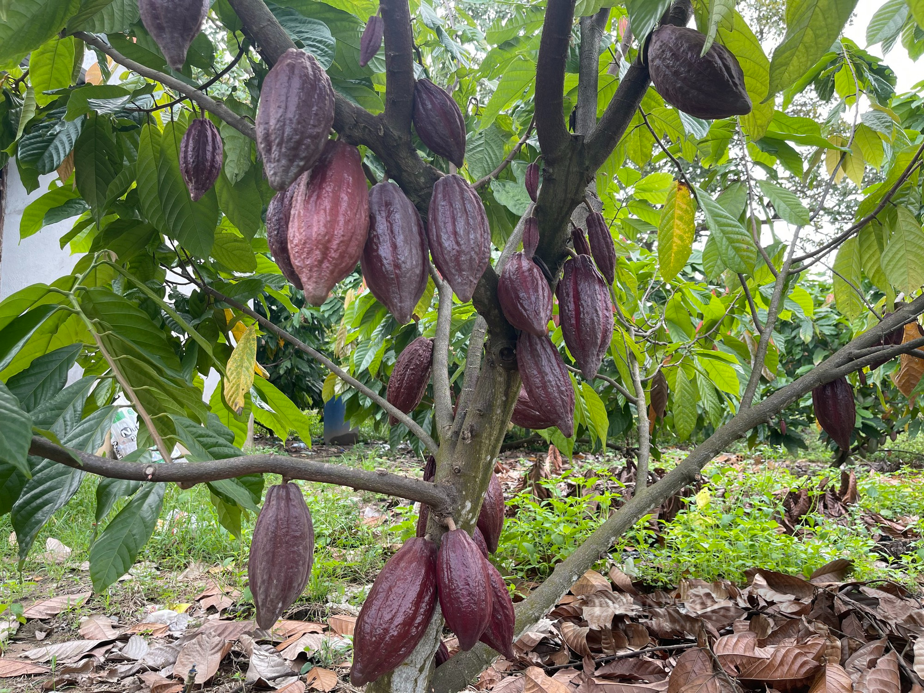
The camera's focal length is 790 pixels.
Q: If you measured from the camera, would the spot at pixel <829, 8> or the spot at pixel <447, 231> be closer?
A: The spot at pixel <829, 8>.
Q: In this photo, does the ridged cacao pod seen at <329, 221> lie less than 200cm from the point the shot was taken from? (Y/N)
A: Y.
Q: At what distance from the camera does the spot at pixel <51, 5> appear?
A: 93.3cm.
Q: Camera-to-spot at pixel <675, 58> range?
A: 88.4cm.
